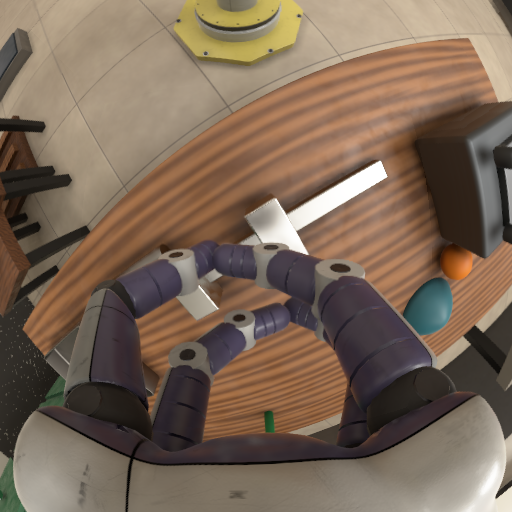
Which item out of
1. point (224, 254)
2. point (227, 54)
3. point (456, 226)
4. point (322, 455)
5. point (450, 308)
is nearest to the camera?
point (322, 455)

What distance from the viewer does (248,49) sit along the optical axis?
2.162ft

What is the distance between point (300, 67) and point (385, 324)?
1.094 m

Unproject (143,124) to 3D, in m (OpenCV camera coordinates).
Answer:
(-0.509, -0.595, 0.802)

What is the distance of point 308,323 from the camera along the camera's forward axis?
0.600 feet

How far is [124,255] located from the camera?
26.8 cm

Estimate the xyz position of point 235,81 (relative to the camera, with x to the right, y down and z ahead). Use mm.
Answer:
(-88, -748, 754)

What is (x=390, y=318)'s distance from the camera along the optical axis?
0.070 m

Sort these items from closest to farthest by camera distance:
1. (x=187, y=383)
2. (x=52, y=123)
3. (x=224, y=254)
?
(x=187, y=383)
(x=224, y=254)
(x=52, y=123)

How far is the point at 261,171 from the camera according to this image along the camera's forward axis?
237 mm

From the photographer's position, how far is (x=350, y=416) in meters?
0.089

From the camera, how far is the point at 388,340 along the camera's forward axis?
6.0 centimetres

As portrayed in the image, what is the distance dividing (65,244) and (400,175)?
3.936 feet

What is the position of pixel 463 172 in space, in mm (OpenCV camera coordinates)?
(228, -92, 158)

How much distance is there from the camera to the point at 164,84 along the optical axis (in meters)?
0.738

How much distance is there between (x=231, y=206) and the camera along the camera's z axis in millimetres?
250

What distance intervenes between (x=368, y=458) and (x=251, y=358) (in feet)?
1.091

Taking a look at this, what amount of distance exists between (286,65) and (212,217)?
3.083 ft

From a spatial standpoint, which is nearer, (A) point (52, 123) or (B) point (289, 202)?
(B) point (289, 202)

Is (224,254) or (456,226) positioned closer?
(224,254)

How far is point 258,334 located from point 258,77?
1011 mm

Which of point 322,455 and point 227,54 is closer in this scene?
point 322,455

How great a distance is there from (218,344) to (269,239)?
11.3 cm
